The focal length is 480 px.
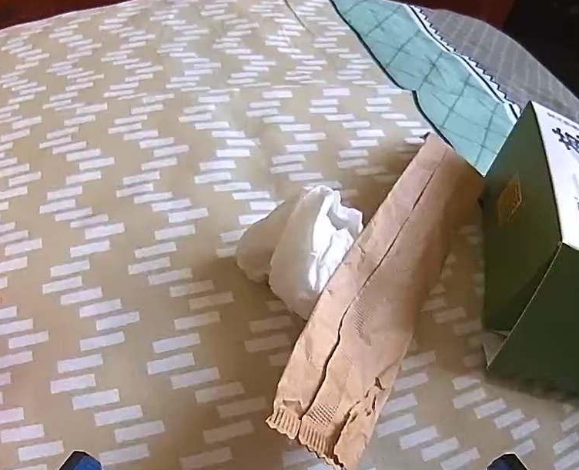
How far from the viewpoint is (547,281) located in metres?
0.144

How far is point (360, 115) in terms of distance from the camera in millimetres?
257

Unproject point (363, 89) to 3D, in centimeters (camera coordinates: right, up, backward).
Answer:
(4.4, 8.9, -27.4)

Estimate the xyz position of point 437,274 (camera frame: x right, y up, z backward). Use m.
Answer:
(0.059, -0.014, -0.183)

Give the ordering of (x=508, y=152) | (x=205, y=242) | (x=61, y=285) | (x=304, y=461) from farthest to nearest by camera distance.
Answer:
(x=508, y=152)
(x=205, y=242)
(x=61, y=285)
(x=304, y=461)

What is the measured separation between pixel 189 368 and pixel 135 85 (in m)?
0.169

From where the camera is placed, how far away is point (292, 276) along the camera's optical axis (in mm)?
152

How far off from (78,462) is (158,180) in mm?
136

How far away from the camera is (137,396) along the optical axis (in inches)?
5.63

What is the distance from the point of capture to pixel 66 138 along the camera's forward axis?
0.212 metres

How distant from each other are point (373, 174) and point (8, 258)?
16.8 cm

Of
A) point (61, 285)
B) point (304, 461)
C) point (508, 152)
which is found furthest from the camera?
point (508, 152)

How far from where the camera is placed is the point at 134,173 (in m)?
0.204

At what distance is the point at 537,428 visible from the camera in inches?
6.25

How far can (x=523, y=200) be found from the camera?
0.594 feet

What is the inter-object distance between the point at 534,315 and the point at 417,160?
0.270 ft

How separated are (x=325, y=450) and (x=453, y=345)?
87 mm

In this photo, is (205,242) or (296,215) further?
(205,242)

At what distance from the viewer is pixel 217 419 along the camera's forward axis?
14.3cm

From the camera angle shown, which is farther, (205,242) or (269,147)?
(269,147)

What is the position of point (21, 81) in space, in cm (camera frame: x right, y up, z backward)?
(-15.7, 9.9, -24.2)

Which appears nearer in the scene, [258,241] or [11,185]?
[258,241]

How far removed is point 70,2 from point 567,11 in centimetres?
107.4
